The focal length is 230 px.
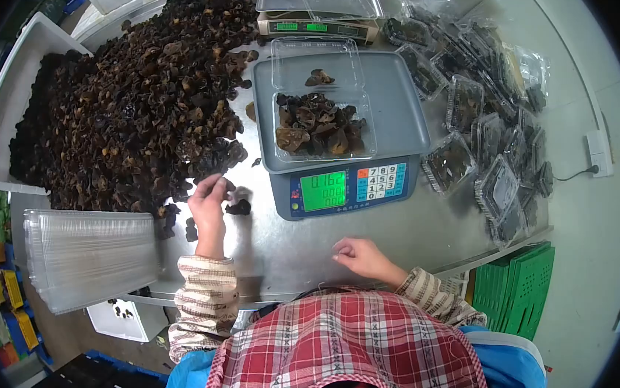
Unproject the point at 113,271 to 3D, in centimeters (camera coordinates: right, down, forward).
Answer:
(-38.0, 15.0, 29.4)

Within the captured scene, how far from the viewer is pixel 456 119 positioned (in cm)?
51.9

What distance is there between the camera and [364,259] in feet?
1.350

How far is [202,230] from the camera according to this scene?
353 mm

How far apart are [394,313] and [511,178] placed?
590mm

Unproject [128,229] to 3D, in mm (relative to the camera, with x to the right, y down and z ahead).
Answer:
(-373, 70, 351)

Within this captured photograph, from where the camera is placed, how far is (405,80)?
41.8cm

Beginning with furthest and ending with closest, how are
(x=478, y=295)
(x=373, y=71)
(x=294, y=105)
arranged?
(x=478, y=295) > (x=373, y=71) > (x=294, y=105)

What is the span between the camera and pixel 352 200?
0.479 m

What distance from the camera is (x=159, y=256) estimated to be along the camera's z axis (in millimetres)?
462

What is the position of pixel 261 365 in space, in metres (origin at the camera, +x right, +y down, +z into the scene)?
(-0.046, 0.169, 0.172)

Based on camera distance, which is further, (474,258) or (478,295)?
(478,295)

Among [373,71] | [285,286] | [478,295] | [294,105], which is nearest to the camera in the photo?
[294,105]

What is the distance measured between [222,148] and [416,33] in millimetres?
694

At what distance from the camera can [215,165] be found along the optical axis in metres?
0.475

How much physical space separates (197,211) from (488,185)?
0.680 metres

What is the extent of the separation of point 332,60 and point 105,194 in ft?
2.039

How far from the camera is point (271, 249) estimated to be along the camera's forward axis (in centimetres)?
50.3

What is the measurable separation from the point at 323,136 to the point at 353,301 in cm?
25.2

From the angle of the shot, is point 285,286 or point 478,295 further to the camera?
point 478,295

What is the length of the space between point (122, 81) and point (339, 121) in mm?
588

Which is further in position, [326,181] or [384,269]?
[326,181]

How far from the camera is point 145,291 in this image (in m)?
0.457
